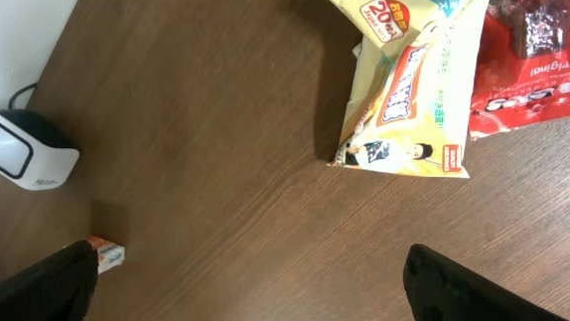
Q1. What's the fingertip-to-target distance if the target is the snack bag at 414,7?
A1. Distance is 235 millimetres.

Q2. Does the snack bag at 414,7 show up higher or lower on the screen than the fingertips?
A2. The snack bag at 414,7 is higher in the photo.

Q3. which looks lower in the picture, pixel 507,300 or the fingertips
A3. Pixel 507,300 is lower in the picture.

